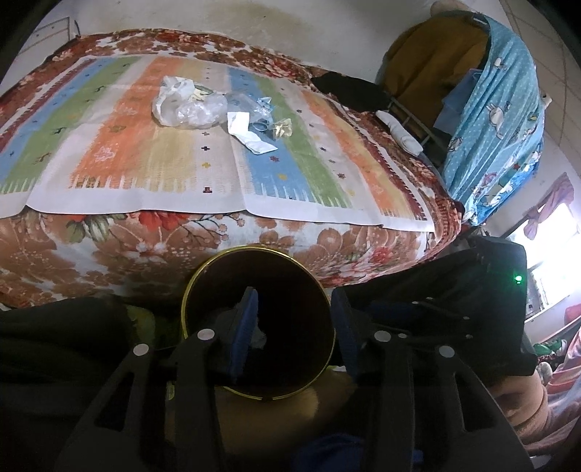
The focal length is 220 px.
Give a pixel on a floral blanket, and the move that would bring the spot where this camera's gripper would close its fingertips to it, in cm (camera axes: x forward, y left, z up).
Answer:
[109,247], offset (11.2, 26.7, 2.4)

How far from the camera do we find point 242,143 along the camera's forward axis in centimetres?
41.8

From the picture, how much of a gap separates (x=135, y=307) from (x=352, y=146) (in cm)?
80.9

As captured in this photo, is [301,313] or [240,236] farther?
[301,313]

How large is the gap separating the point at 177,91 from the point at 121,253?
1.033 ft

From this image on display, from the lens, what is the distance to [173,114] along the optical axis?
1.112ft

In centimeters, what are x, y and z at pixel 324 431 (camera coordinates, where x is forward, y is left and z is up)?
(24.9, -4.8, -29.7)

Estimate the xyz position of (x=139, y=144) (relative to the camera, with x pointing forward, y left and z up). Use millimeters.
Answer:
(297, 271, 168)

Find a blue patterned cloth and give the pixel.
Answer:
[498, 120]

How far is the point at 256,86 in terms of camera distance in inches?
27.01

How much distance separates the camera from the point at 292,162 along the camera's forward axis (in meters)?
0.461

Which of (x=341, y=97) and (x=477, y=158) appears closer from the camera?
(x=477, y=158)

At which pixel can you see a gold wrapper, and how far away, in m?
(281, 128), 0.485 m

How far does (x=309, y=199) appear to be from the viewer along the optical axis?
1.343 feet

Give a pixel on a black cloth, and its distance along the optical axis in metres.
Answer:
(349,91), 1.135 metres

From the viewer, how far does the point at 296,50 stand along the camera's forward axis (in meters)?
0.993

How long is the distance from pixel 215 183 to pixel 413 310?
32.0cm

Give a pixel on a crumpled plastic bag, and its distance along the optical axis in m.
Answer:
(185, 104), 0.341 m

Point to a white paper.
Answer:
(247, 133)

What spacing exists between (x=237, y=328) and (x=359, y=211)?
0.445m

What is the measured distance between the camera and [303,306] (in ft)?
1.395

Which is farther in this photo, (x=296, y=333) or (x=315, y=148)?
(x=315, y=148)

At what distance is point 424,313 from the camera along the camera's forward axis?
0.645 feet
